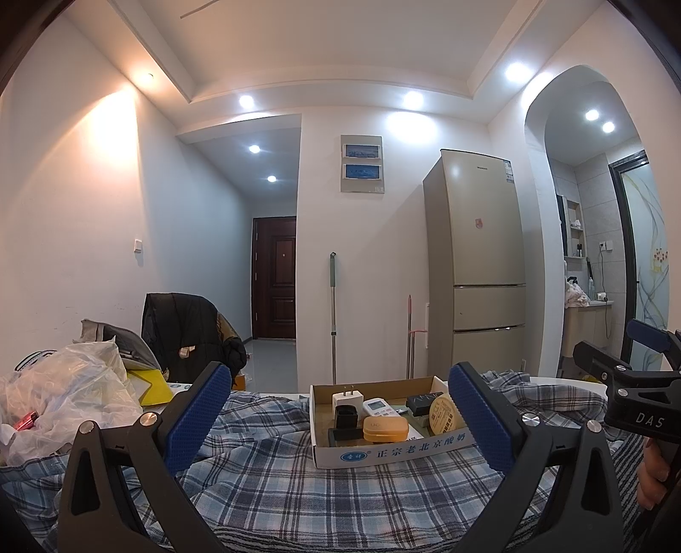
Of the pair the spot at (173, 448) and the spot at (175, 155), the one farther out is the spot at (175, 155).
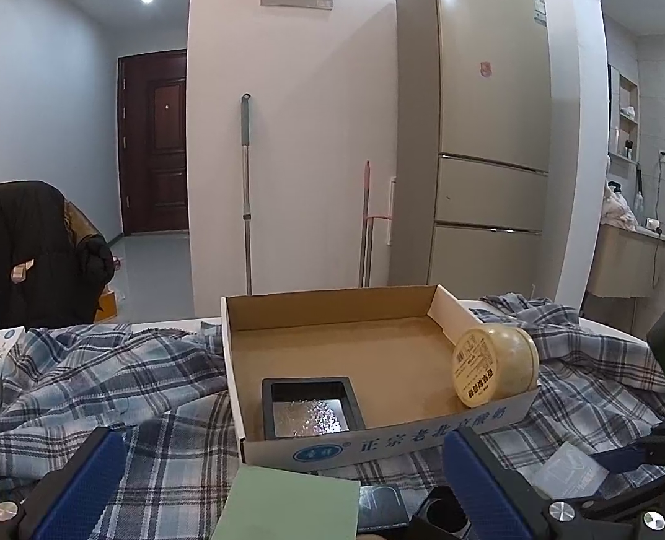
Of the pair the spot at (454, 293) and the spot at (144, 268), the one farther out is the spot at (144, 268).
